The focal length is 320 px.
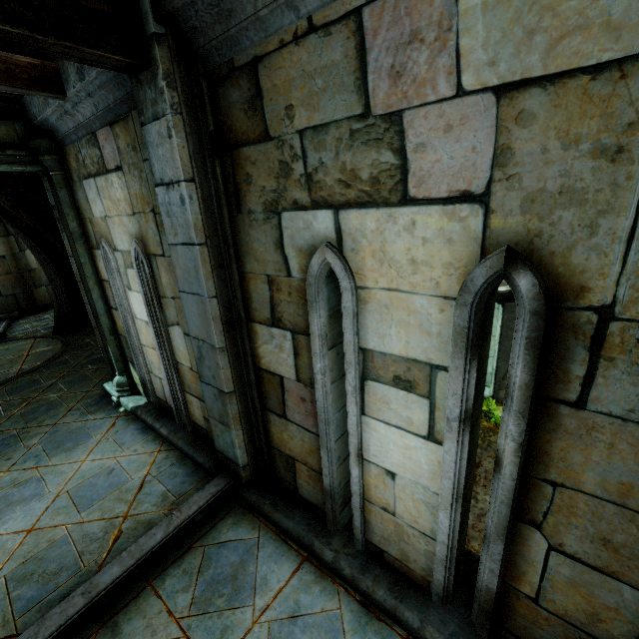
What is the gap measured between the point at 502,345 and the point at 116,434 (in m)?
12.8

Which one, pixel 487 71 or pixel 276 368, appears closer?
pixel 487 71

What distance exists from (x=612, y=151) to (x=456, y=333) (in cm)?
88

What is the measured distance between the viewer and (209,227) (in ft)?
8.32

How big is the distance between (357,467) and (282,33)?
2777mm

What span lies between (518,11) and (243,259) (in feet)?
6.61

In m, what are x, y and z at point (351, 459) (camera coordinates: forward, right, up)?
(2.40, 0.24, -1.05)

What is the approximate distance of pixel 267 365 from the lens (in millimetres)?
2791

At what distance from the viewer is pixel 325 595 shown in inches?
100

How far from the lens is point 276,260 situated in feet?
7.55

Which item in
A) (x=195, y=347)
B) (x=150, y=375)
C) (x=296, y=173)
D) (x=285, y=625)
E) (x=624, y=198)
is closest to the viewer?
(x=624, y=198)

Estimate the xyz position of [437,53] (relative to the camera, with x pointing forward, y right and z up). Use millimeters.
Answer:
(1320, 489, 1100)

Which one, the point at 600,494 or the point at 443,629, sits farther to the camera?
the point at 443,629

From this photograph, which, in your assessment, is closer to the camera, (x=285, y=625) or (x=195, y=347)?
(x=285, y=625)

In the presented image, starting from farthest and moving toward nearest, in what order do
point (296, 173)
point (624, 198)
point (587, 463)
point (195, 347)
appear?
point (195, 347) → point (296, 173) → point (587, 463) → point (624, 198)

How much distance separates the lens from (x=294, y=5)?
1619 mm

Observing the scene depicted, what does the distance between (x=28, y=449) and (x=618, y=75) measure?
6.60 meters

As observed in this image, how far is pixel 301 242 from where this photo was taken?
2104 mm

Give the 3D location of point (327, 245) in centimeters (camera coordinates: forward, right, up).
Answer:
(194, 5, 45)

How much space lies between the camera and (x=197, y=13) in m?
1.89

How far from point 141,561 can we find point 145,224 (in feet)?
10.5

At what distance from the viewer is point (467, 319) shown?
5.05ft

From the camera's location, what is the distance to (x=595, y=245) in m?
1.20
